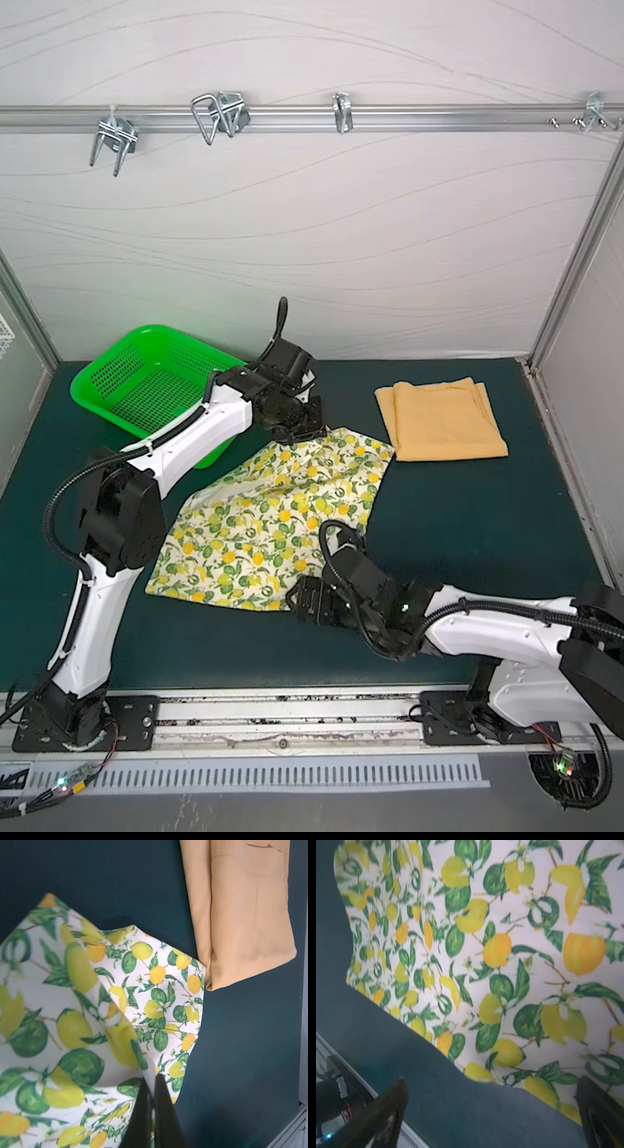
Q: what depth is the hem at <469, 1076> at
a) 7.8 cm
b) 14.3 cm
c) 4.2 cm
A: b) 14.3 cm
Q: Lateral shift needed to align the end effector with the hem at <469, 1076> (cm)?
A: 1.6 cm to the left.
